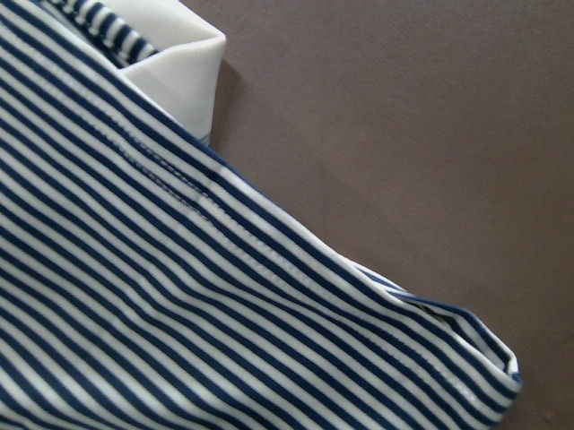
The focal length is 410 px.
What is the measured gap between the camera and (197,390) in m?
0.14

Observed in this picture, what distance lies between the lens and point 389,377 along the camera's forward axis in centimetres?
14.9

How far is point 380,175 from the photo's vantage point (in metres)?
0.16

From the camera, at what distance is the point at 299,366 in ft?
0.48

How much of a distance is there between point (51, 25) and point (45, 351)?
11.8 centimetres

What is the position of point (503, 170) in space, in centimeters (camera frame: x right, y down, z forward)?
(8.2, -1.6, 15.8)

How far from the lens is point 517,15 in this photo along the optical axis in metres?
0.16

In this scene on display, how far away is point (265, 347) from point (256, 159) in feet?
0.23

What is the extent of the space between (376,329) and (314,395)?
0.03m

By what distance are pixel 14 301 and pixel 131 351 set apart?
0.05 meters

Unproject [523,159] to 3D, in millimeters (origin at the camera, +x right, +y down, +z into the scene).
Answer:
(90, -21, 158)

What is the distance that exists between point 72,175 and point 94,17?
6.1 centimetres

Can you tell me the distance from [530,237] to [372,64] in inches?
3.50

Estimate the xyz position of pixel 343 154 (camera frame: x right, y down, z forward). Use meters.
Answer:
(0.021, -0.022, 0.157)

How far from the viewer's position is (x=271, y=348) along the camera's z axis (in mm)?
150

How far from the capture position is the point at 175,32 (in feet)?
0.51

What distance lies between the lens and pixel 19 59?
0.15m

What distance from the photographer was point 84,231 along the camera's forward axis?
5.93 inches
